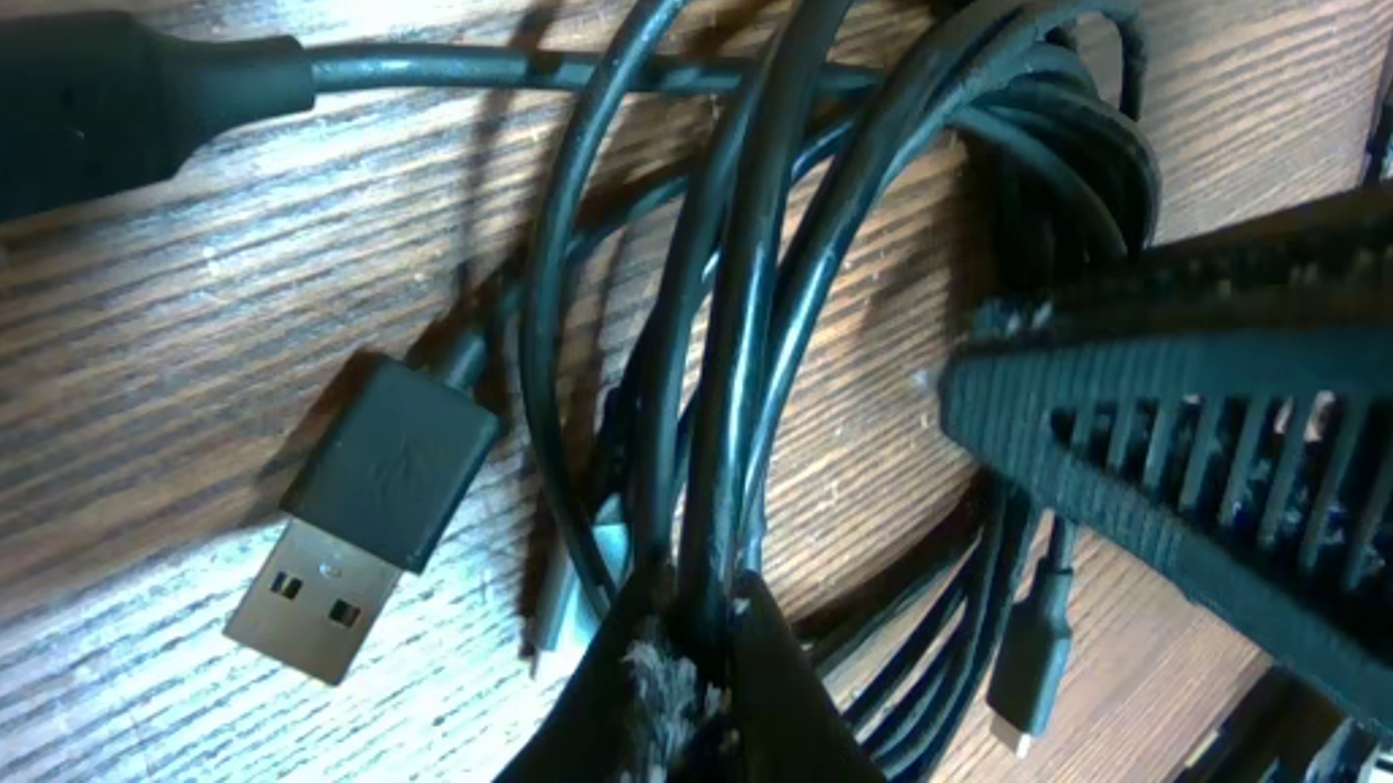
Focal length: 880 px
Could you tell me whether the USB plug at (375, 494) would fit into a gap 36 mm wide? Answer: yes
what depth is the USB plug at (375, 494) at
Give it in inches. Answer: 3.6 in
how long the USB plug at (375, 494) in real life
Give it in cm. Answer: 3.4 cm
